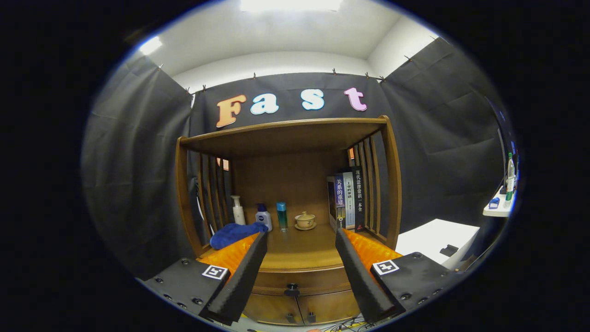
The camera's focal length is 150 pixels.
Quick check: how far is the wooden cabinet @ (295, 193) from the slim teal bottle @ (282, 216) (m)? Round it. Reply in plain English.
The segment joining the wooden cabinet @ (295, 193) and the slim teal bottle @ (282, 216) has a length of 0.12 m.
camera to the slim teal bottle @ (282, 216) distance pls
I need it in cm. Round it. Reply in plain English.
The distance between the lens and the slim teal bottle @ (282, 216) is 53 cm.
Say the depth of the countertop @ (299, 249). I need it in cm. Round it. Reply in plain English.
The camera is separated from the countertop @ (299, 249) by 38 cm.
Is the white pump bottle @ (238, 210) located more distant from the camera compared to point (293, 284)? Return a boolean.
True
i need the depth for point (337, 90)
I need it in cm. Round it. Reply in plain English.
The distance between the lens and point (337, 90) is 105 cm.
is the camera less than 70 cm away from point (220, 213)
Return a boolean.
True
